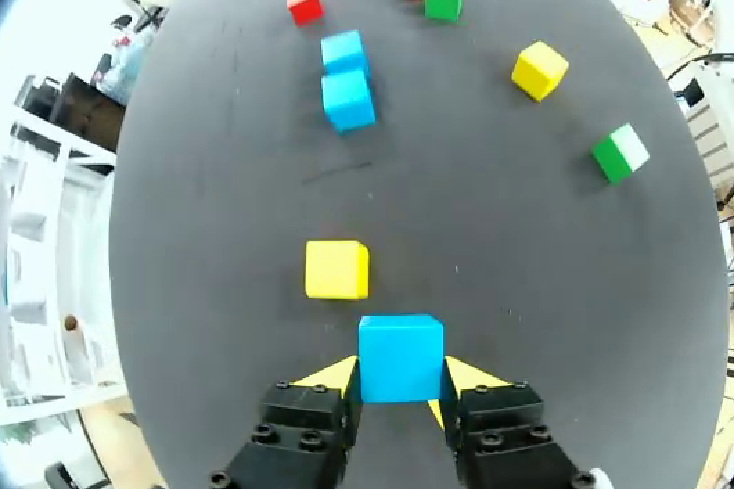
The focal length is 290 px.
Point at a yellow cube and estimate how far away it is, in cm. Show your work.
Position in the image: (338, 269)
Edge pixels: (337, 240), (337, 299)
Apparent size = 299 - 240 = 59 px
Real size: about 3.3 cm
Depth = focal length * real size / apparent size = 290 * 3.3 / 59 = 16.2 cm
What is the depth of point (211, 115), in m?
0.215
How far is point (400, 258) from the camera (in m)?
0.187
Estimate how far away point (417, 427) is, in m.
0.173
